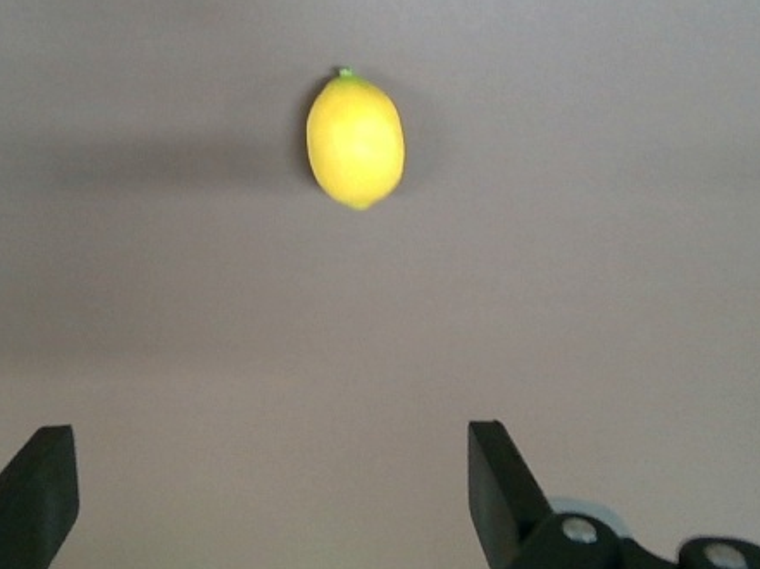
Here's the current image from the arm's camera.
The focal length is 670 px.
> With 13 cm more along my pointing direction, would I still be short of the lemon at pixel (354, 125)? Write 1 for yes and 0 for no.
1
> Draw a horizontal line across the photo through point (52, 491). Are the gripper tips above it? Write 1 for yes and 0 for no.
1.
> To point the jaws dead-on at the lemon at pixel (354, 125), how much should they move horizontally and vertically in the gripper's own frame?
Right 3.5 cm and up 7.0 cm.
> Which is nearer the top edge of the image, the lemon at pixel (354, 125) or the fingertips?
The lemon at pixel (354, 125).
